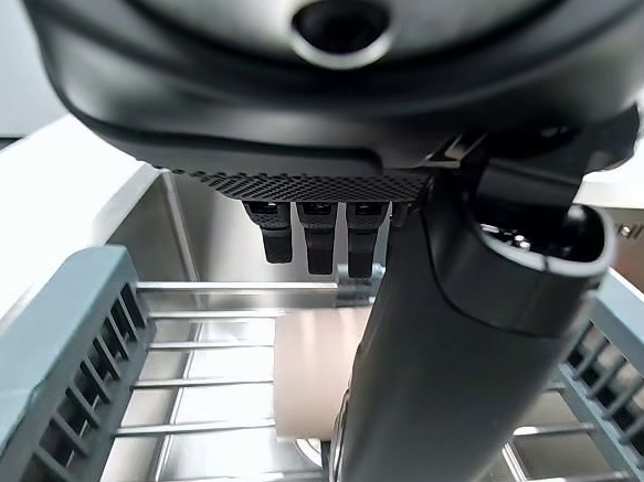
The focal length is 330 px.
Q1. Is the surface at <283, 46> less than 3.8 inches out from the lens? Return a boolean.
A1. True

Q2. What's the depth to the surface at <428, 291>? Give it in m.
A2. 0.061 metres.

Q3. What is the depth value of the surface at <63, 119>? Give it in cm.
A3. 43.3 centimetres.

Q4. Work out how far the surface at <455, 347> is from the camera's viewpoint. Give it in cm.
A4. 6.0 centimetres.

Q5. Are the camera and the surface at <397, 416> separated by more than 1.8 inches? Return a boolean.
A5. True

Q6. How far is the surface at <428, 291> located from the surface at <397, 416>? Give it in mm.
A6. 35 millimetres.

